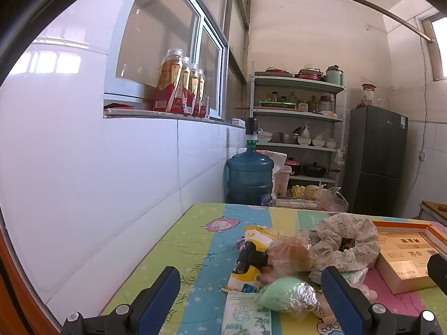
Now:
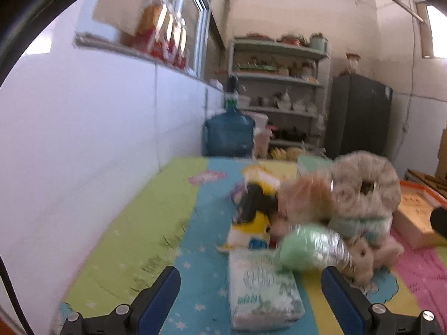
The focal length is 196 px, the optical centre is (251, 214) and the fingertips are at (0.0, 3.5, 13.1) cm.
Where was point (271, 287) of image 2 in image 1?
[250, 320]
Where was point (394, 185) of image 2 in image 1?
[373, 240]
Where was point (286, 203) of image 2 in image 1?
[273, 259]
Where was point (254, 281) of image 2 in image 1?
[240, 314]
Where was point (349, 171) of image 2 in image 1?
[330, 231]
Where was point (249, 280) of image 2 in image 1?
[236, 313]
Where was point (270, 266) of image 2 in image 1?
[254, 305]
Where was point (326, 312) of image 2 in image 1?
out of view
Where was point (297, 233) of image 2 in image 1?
[273, 284]
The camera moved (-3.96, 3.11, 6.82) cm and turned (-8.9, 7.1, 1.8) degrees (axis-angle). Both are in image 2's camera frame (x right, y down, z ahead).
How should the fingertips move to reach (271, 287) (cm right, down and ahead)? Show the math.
In image 1: (250, 320)
Lens distortion: large, but it has little effect on this depth
Corrected for the turn = (250, 320) rotated by (8.9, -7.1, -1.8) degrees = (229, 284)
Shift in x = 229 − 271 = -42 px
Pixels from centre = 229 − 251 = -22 px
Depth = (focal length × move right − pixels from centre × move ahead) / shift = (196 × (-3.96) − (-22) × 6.82) / (-42) = (-776.16 − (-150.04)) / (-42) = -626.12 / (-42) = 14.9 cm
Right of the camera ≈ 1.6 cm
Down from the camera ≈ 5.9 cm
Offset = (right, down, depth) − fingertips = (1.6, 5.9, 14.9) − (0.0, 3.5, 13.1) = (1.6, 2.4, 1.8) cm
Would closing now pinch that exact spot? no
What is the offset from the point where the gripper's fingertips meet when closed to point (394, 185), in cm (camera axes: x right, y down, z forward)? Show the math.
In image 1: (373, 240)
Lens distortion: too large to triangulate
Estimated depth ≈ 20.4 cm
Right of the camera ≈ 18.8 cm
Down from the camera ≈ -3.7 cm
Offset = (right, down, depth) − fingertips = (18.8, -3.7, 20.4) − (0.0, 3.5, 13.1) = (18.8, -7.2, 7.3) cm
Would closing now pinch that exact spot? no
